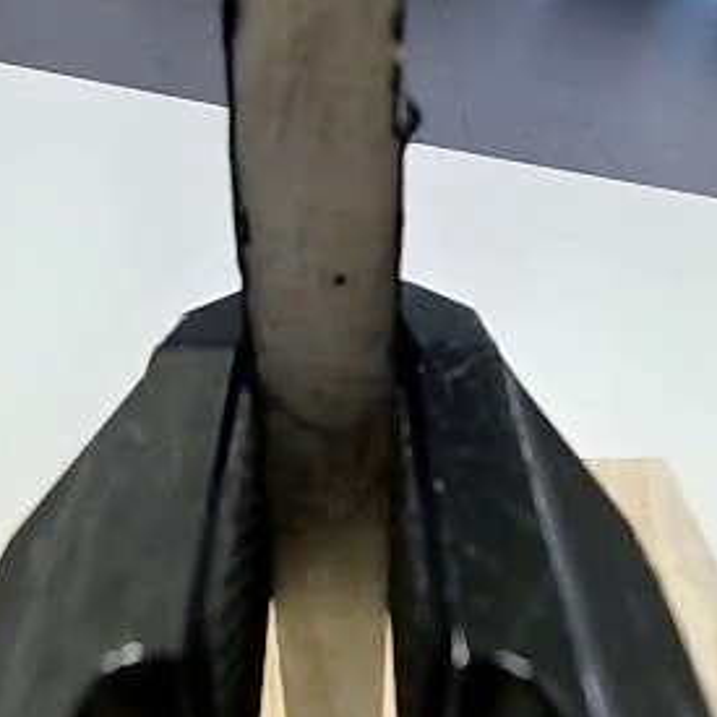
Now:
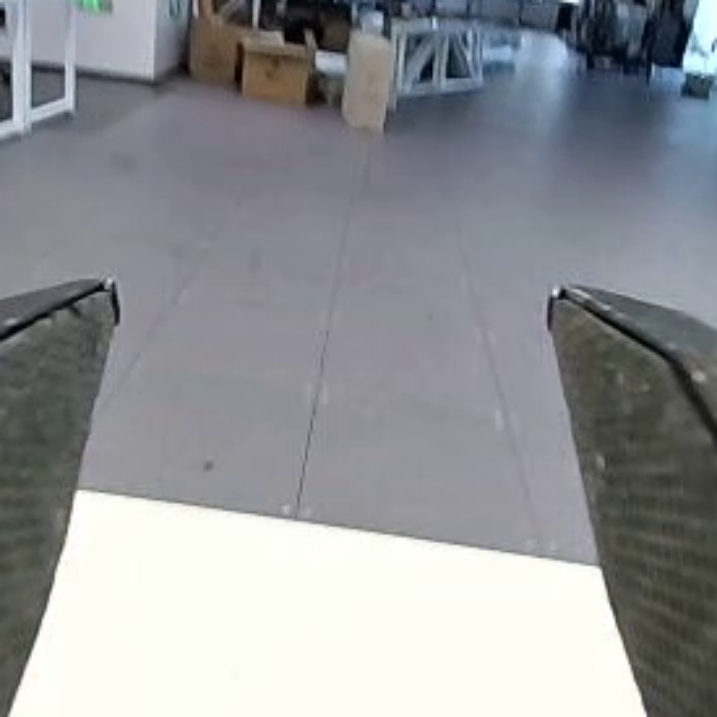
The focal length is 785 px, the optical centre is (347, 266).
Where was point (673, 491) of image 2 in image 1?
on the gripper
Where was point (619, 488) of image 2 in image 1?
on the gripper
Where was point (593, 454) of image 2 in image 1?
on the gripper
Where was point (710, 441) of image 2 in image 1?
on the gripper
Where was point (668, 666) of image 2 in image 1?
on the gripper
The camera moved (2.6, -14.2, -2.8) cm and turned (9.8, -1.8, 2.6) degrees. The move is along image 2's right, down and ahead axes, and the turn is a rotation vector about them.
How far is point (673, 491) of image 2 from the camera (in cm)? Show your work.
Same point in image 1: it moves with the camera, so can't triangulate
Estimated depth ≈ 6.8 cm
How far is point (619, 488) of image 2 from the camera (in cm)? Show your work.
Same point in image 1: it moves with the camera, so can't triangulate
Estimated depth ≈ 7.8 cm
